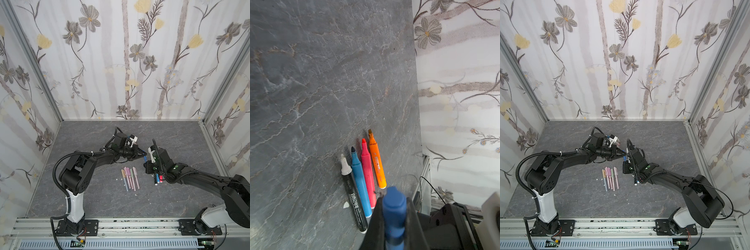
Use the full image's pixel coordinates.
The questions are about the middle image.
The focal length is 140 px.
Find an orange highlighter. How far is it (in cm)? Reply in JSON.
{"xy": [377, 164], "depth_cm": 25.9}
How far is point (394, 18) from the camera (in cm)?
33.8
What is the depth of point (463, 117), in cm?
58.9
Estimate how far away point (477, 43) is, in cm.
48.9
